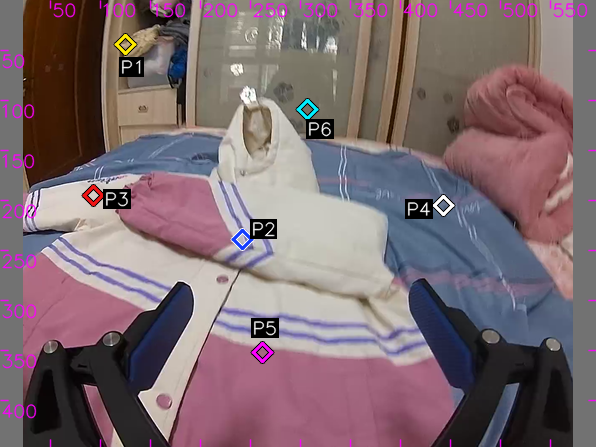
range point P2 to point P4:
52 cm
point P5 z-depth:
22 cm
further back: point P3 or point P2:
point P3
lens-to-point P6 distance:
108 cm
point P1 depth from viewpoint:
94 cm
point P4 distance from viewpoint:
59 cm
